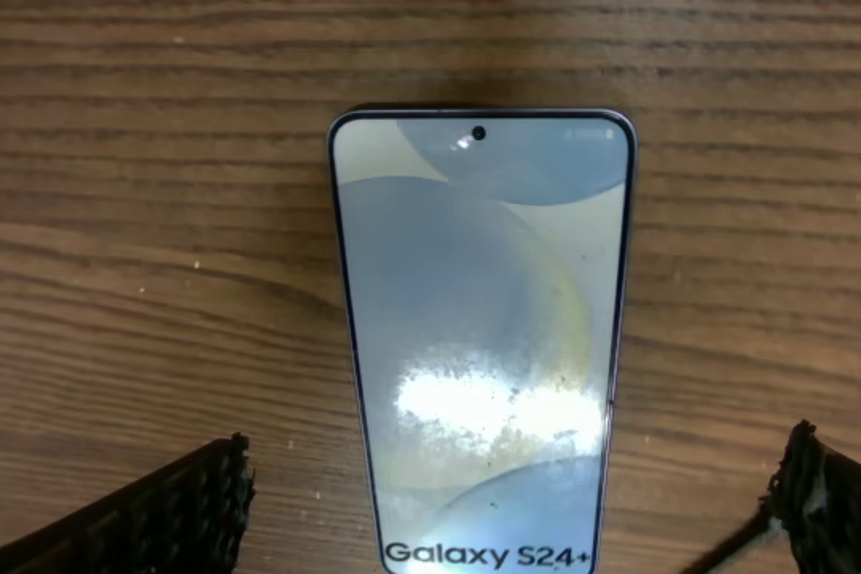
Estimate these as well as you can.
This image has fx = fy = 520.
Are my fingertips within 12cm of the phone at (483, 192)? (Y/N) Y
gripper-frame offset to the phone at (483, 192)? left by 0.3cm / up by 3.7cm / forward by 5.4cm
